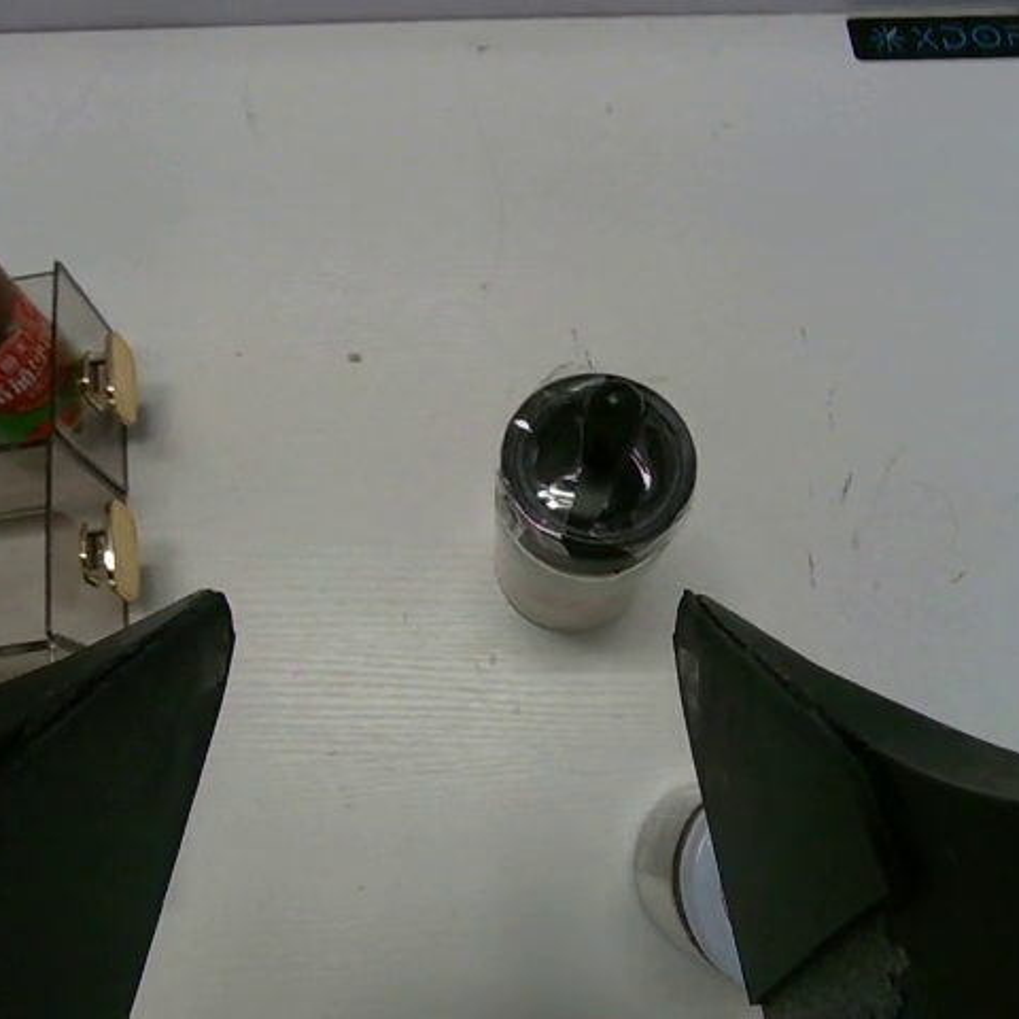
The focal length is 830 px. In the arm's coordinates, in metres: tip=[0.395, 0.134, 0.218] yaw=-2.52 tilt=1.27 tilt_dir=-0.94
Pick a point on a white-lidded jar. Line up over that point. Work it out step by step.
White-lidded jar: pixel (699, 892)
Spot straight below the gripper: (484, 750)
Error right in the picture ≈ 0.063 m
Error up in the picture ≈ -0.050 m
Picture right, in the arm's axes = (cos(yaw), sin(yaw)) = (cos(-2.52), sin(-2.52)) = (-0.813, -0.582)
Picture up, in the arm's axes = (-sin(yaw), cos(yaw)) = (0.582, -0.813)
Move = error right * picture right + error up * picture up = 0.063 * (-0.813, -0.582) + (-0.050) * (0.582, -0.813) = (-0.080, 0.004) m
Goal = tip + move = (0.395, 0.134) + (-0.080, 0.004) = (0.315, 0.138) m
Length of the move = sqrt((-0.080)^2 + 0.004^2) = 0.080 m
Lined up before the move (within 0.02 m)? 0.080 >= 0.02, so no
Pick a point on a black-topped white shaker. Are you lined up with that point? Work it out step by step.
Black-topped white shaker: pixel (595, 499)
Spot straight below the gripper: (484, 750)
Error right in the picture ≈ 0.036 m
Error up in the picture ≈ 0.060 m
Picture right, in the arm's axes = (cos(yaw), sin(yaw)) = (cos(-2.52), sin(-2.52)) = (-0.813, -0.582)
Picture up, in the arm's axes = (-sin(yaw), cos(yaw)) = (0.582, -0.813)
Move = error right * picture right + error up * picture up = 0.036 * (-0.813, -0.582) + 0.060 * (0.582, -0.813) = (0.006, -0.070) m
Goal = tip + move = (0.395, 0.134) + (0.006, -0.070) = (0.401, 0.064) m
Length of the move = sqrt(0.006^2 + (-0.070)^2) = 0.070 m
Lined up (within 0.02 m)? 0.070 >= 0.02, so no
